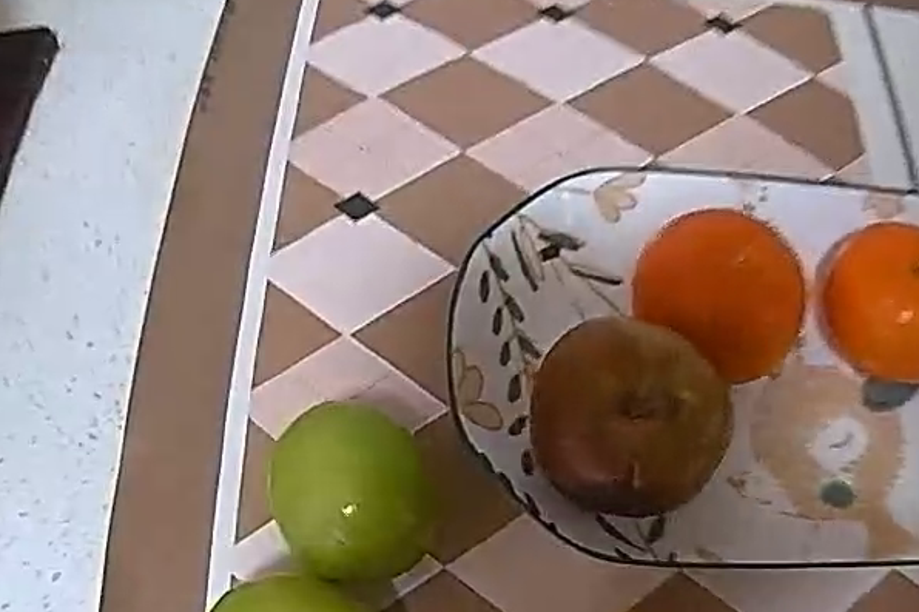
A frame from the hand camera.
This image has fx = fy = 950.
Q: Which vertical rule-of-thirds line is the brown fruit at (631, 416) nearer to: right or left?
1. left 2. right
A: 2
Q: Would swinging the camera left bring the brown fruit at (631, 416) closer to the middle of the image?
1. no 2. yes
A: 1
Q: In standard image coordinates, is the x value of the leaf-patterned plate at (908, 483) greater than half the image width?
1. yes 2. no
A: 1
